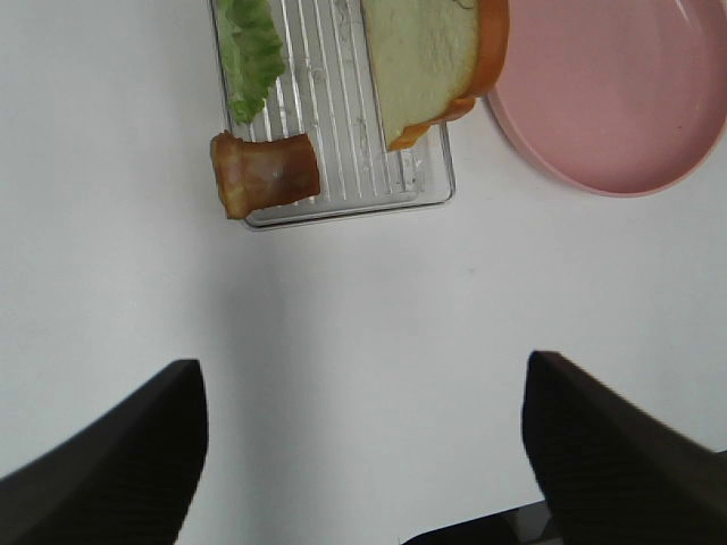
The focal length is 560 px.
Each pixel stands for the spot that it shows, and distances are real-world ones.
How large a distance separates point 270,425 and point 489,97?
26.7 centimetres

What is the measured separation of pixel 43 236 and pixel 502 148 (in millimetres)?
305

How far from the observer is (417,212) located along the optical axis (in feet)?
1.277

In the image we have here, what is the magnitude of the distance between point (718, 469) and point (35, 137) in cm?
36.1

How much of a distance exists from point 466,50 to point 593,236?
8.44 inches

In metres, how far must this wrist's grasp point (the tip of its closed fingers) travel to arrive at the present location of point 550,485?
0.041

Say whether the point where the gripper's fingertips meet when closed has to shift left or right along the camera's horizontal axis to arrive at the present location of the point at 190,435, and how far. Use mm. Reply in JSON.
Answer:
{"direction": "left", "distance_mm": 33}

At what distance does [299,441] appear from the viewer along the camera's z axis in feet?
1.193

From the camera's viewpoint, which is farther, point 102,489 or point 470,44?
point 470,44

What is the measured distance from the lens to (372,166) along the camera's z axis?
15.03 inches

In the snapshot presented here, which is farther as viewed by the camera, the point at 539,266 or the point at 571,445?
the point at 539,266

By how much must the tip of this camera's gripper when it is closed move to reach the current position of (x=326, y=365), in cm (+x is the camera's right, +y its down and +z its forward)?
(-2.3, 4.6, 24.8)

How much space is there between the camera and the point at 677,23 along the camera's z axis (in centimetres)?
43.9

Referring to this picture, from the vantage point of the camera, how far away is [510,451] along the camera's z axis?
403mm

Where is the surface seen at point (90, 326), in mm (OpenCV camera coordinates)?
(-160, 46, 333)

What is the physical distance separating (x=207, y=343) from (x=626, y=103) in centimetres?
35.2

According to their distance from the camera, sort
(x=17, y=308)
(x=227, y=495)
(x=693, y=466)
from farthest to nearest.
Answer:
(x=227, y=495), (x=17, y=308), (x=693, y=466)

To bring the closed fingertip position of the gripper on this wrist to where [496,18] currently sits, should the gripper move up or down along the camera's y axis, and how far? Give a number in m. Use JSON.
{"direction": "up", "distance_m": 0.136}

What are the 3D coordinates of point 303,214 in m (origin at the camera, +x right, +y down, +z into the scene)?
(-0.038, -0.022, 0.368)

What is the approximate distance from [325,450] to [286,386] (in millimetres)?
50

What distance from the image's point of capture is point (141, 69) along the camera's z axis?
1.140 feet

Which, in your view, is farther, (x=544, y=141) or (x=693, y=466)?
(x=544, y=141)

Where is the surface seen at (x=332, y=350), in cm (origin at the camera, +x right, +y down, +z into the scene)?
(-1.9, 6.8, 37.1)

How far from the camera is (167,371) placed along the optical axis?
0.109 m

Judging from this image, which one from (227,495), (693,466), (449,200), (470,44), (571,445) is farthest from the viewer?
(449,200)

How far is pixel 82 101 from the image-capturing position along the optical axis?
338mm

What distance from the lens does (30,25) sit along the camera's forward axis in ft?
1.093
